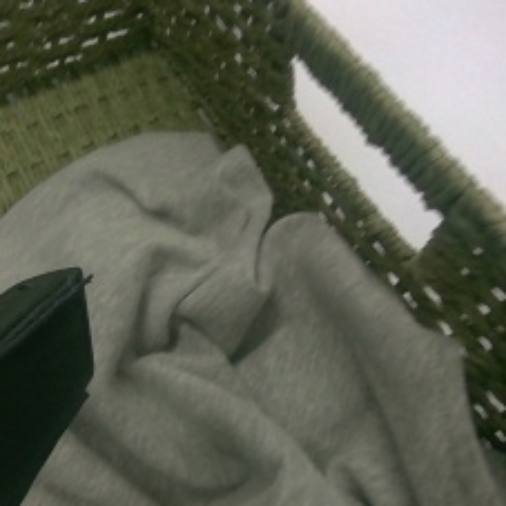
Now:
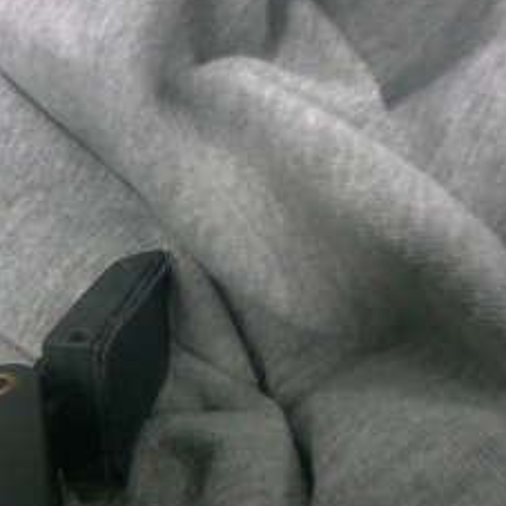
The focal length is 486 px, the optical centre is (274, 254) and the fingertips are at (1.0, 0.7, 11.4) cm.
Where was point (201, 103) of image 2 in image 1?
[137, 378]
